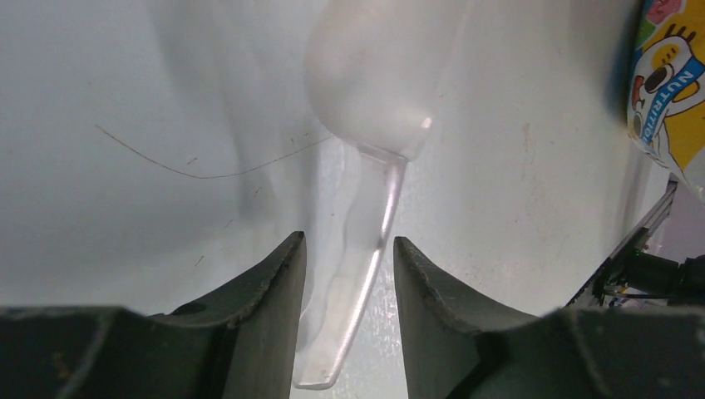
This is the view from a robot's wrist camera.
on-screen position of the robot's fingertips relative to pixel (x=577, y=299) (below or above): above
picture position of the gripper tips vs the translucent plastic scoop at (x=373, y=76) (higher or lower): lower
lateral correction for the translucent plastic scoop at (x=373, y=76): right
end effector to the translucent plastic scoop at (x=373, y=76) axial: 7.5 cm
